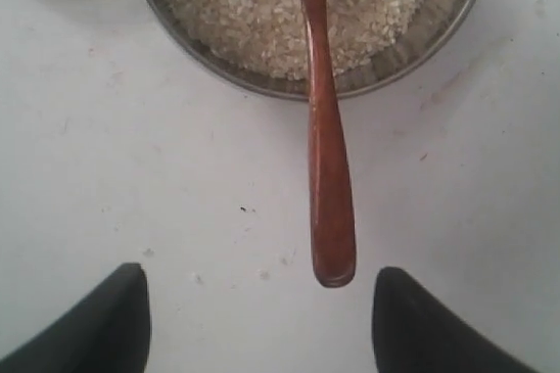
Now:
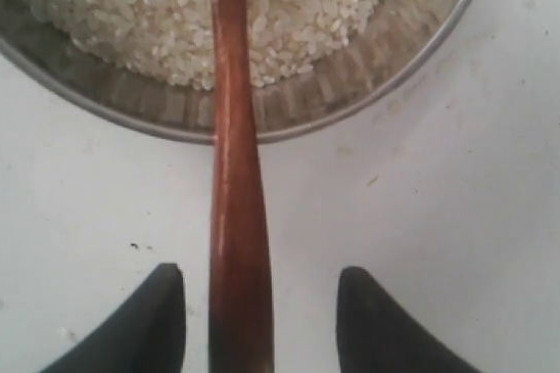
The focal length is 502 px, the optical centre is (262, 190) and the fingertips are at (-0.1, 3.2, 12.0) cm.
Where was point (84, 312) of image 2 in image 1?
[207, 261]
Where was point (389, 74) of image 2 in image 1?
[423, 53]
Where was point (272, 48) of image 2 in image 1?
[341, 48]
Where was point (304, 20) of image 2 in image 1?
[362, 28]
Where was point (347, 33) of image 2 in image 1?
[394, 35]
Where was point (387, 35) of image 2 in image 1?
[422, 33]
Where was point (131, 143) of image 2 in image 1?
[244, 127]
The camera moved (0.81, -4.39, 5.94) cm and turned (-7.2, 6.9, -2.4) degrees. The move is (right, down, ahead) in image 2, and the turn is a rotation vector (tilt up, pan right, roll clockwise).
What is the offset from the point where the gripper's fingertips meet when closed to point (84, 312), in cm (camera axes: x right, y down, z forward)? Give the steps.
Same point in image 1: (207, 261)
Lens distortion: small
Corrected for the turn = (207, 261) rotated by (7.2, -6.9, 2.4) degrees = (144, 195)
Shift in y = 195 - 312 = -117 px
Pixels from centre = 195 - 190 = 5 px
Depth = (focal length × move down - pixels from centre × move ahead) / shift = (502 × (-4.39) - 5 × 5.94) / (-117) = (-2203.78 - 29.7) / (-117) = -2233.48 / (-117) = 19.1 cm
Right of the camera = (x - centre x) × depth / focal length = (84 - 262) × 19.1 / 502 = -6.8 cm
Down from the camera = (y - centre y) × depth / focal length = (312 - 190) × 19.1 / 502 = 4.6 cm
Offset = (right, down, depth) - fingertips = (-6.8, 4.6, 19.1) - (-0.1, 3.2, 12.0) = (-6.7, 1.4, 7.1) cm
Is that point where the fingertips would close? no
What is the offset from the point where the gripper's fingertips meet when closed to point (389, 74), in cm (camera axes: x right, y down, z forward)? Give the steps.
Same point in image 1: (423, 53)
Lens distortion: small
Corrected for the turn = (423, 53) rotated by (7.2, -6.9, 2.4) degrees = (371, -6)
Shift in y = -6 - 74 = -80 px
Pixels from centre = -6 - 190 = -196 px
Depth = (focal length × move down - pixels from centre × move ahead) / shift = (502 × (-4.39) - (-196) × 5.94) / (-80) = (-2203.78 - (-1164.24)) / (-80) = -1039.54 / (-80) = 13.0 cm
Right of the camera = (x - centre x) × depth / focal length = (389 - 262) × 13.0 / 502 = 3.3 cm
Down from the camera = (y - centre y) × depth / focal length = (74 - 190) × 13.0 / 502 = -3.0 cm
Offset = (right, down, depth) - fingertips = (3.3, -3.0, 13.0) - (-0.1, 3.2, 12.0) = (3.4, -6.2, 1.0) cm
Is that point where the fingertips would close? no
